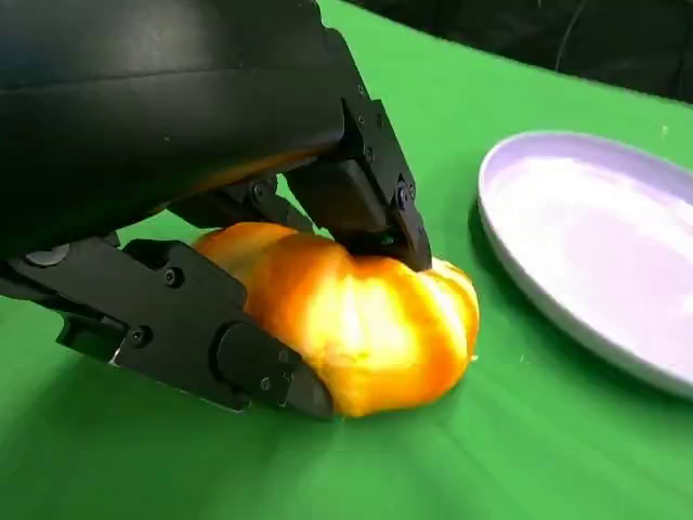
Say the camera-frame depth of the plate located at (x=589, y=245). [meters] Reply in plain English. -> The camera is separated from the plate located at (x=589, y=245) by 0.238 meters.
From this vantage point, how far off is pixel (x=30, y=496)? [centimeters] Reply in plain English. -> Looking through the camera, pixel (x=30, y=496) is about 11.5 centimeters away.
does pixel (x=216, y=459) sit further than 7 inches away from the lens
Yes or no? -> no
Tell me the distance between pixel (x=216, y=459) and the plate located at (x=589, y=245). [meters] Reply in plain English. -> The real-world distance between pixel (x=216, y=459) and the plate located at (x=589, y=245) is approximately 0.217 meters.
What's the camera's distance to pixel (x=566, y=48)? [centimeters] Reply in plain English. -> Pixel (x=566, y=48) sits 80.7 centimeters from the camera.
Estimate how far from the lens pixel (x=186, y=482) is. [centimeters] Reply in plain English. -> Pixel (x=186, y=482) sits 12.4 centimeters from the camera.
